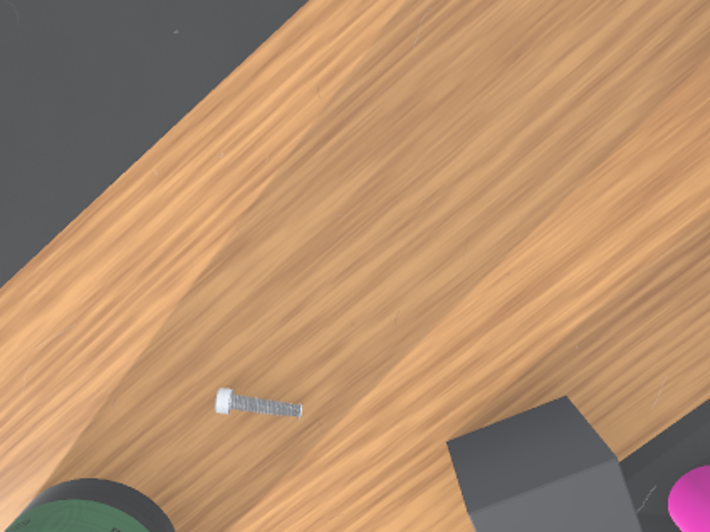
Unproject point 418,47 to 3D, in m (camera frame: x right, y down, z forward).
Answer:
(0.021, -0.072, 0.210)

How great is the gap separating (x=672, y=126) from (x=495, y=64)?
0.065m

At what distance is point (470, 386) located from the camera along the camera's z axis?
233mm

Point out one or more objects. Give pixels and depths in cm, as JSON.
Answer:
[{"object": "cube", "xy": [551, 512], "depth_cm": 18.9}, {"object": "bolt", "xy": [254, 405], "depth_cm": 22.7}]

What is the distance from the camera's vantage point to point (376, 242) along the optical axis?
223 mm

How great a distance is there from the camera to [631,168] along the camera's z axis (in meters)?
0.217

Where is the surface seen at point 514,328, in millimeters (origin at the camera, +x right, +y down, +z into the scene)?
(60, 23, 229)

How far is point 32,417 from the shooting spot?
0.236 metres

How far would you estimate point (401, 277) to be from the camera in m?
0.225

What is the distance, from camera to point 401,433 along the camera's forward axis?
0.778 feet

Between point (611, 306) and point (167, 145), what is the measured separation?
169mm

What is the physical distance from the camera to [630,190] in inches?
8.62

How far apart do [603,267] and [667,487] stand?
0.098 m

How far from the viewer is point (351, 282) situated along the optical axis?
0.740 feet

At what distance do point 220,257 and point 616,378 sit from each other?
6.12 inches
